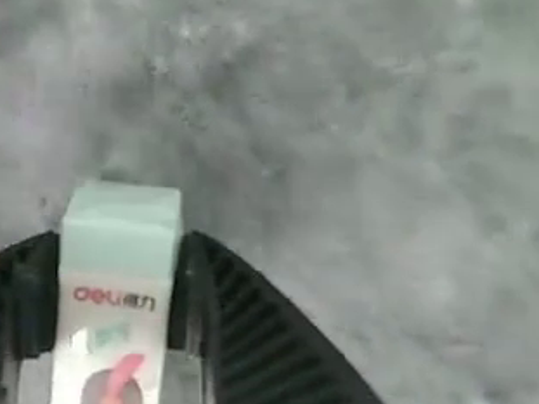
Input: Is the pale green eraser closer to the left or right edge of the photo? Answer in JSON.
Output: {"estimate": "left"}
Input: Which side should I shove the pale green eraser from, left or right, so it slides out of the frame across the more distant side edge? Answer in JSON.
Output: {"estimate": "left"}
